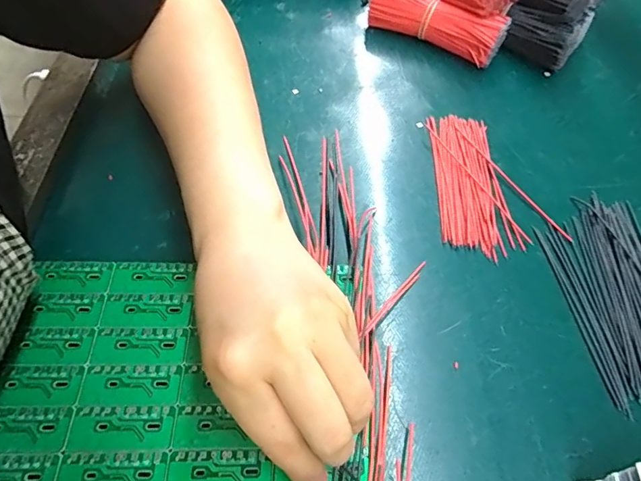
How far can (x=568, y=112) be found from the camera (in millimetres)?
361

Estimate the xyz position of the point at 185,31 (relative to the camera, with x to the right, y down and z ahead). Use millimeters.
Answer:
(-83, -129, 279)

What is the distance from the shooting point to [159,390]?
227 mm

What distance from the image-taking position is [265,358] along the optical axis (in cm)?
16.3

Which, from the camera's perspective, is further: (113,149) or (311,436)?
(113,149)

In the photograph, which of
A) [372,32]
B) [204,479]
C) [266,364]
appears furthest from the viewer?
[372,32]

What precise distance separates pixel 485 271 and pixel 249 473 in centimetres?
17.6

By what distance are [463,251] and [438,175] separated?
6.2 cm

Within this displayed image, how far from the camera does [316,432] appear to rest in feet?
0.542

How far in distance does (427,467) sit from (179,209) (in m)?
0.209

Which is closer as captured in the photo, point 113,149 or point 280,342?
point 280,342

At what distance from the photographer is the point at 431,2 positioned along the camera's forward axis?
0.380m

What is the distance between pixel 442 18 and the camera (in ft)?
1.229

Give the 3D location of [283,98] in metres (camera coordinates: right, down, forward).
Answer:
(-0.030, -0.113, 0.358)

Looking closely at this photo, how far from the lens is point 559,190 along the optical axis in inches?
12.25

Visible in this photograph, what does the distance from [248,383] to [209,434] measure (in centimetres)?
7.3

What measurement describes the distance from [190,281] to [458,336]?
0.157m

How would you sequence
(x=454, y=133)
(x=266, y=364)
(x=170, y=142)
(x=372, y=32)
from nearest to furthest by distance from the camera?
1. (x=266, y=364)
2. (x=170, y=142)
3. (x=454, y=133)
4. (x=372, y=32)

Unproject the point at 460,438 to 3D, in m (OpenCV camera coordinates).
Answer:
(0.070, 0.100, 0.223)

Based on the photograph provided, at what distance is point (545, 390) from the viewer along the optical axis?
236 millimetres

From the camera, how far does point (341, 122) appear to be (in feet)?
1.124

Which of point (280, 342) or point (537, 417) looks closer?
point (280, 342)

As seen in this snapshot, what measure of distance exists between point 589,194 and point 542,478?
0.194 meters
